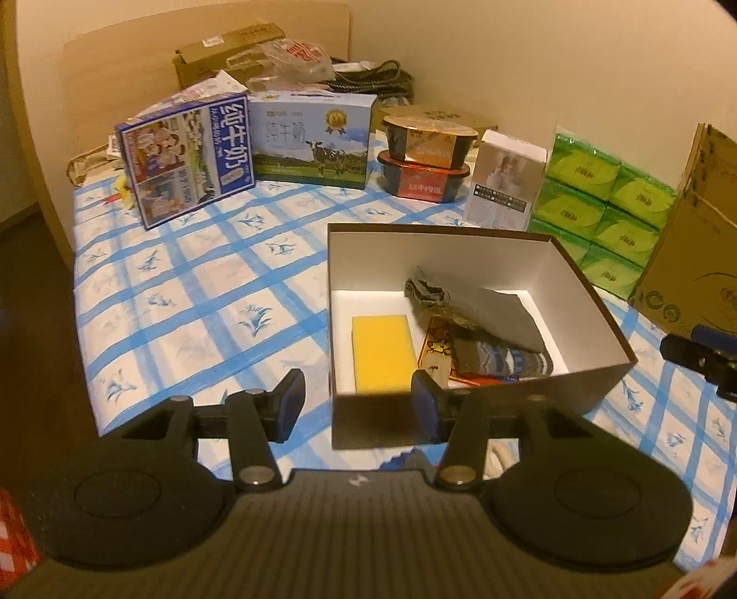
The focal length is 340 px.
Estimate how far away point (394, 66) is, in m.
1.240
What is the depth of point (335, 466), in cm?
32.1
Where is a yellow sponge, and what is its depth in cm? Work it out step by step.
Position in the image: (383, 352)
Opposite edges: (353, 356), (415, 354)
Size in pixels = sqrt((415 - 353)**2 + (356 - 354)**2) = 62 px
Real size ~ 7.1 cm
Depth = focal length * real size / size in pixels = 340 * 7.1 / 62 = 38.9 cm
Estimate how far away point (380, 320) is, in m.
0.425
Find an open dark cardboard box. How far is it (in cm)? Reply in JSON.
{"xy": [479, 239], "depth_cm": 46.1}
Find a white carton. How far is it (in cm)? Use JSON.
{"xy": [505, 179], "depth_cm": 59.6}
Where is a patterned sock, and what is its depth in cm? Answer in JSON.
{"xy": [507, 361], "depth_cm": 40.1}
